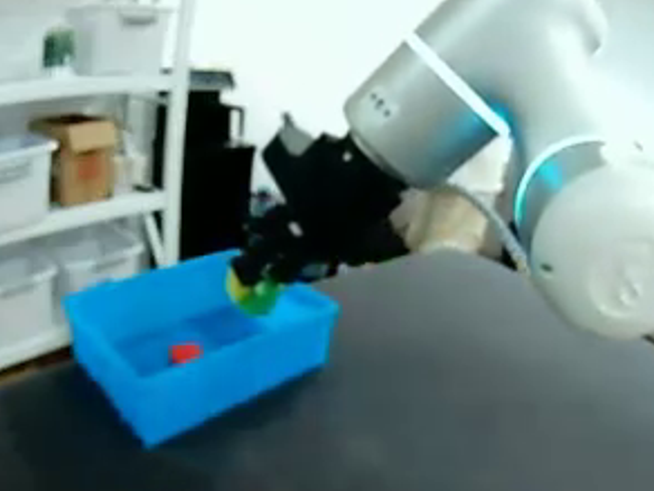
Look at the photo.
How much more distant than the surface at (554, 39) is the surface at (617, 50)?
2.33 m

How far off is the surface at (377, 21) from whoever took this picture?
2.67 m

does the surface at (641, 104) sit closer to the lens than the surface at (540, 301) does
no

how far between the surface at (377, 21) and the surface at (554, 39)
2.73 m

